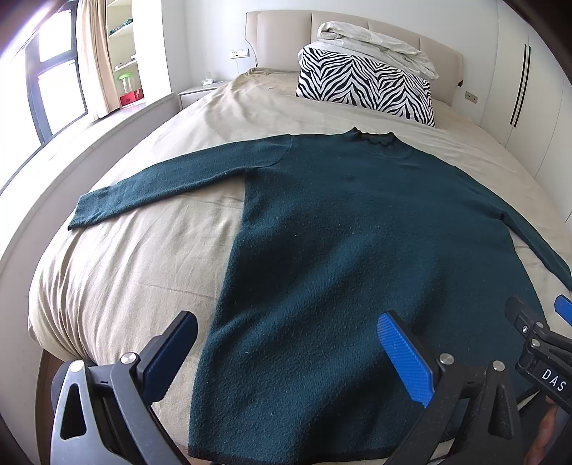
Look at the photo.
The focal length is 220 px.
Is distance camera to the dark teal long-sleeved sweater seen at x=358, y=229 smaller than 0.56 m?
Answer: yes
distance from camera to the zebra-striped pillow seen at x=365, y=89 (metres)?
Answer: 0.645 m
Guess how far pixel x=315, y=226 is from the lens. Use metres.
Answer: 0.261 m
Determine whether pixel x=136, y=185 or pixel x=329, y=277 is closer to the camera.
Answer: pixel x=329, y=277
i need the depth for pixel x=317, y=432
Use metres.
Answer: 0.128 m
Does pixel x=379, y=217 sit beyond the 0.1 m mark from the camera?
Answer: yes
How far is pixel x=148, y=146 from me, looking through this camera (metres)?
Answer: 0.439 m
